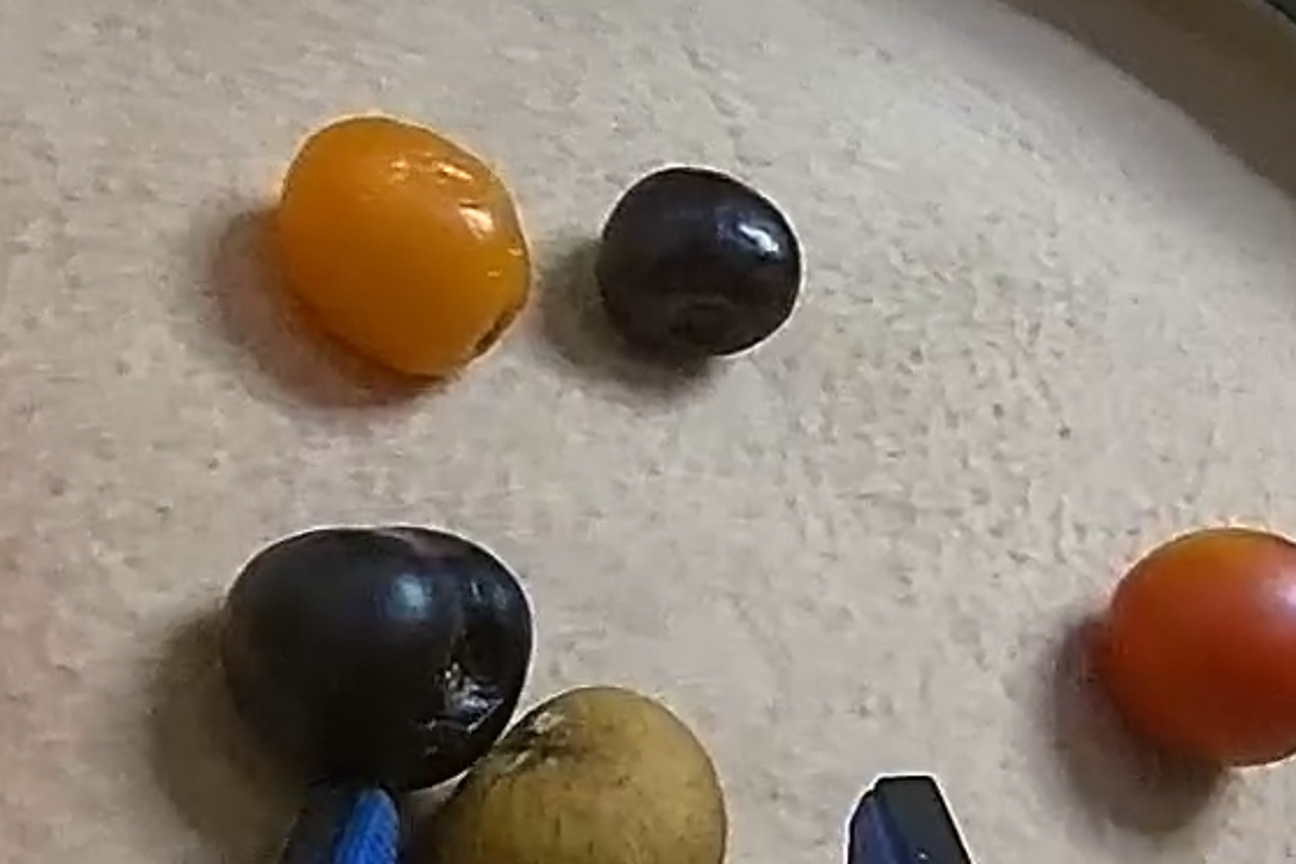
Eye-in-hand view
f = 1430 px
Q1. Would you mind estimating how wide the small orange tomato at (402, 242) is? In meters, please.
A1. 0.028 m

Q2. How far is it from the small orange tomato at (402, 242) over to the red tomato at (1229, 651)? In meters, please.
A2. 0.106 m

